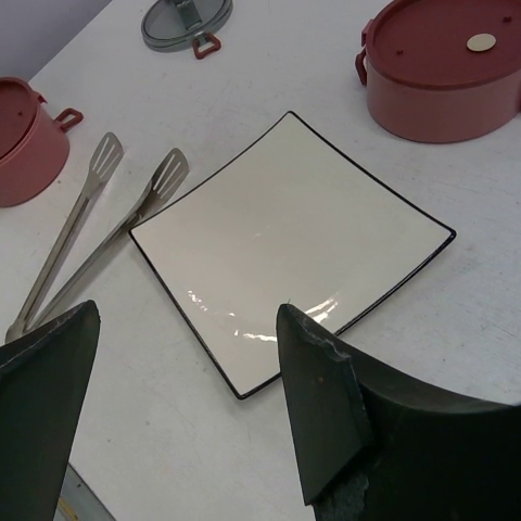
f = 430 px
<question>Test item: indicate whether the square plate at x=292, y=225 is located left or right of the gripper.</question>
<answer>right</answer>
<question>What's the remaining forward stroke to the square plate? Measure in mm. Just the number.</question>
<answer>198</answer>
